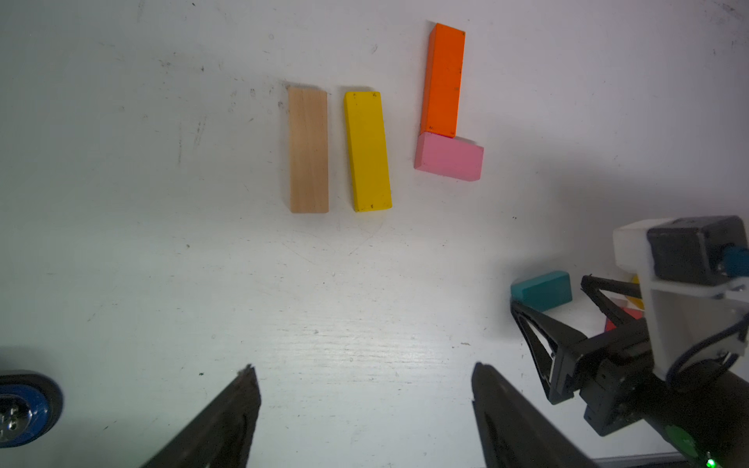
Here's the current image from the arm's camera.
Tell me how long the pink block near x=449, y=157 is, end to end. Use m. No need to be exact. Number only. 0.06
What's the z-distance of the pink block near x=449, y=157 from the camera in m? No need to be exact. Number only. 0.23
Work out how far the orange block near x=442, y=78 is from the camera's viewpoint. Use m. No need to be exact. Number only. 0.23
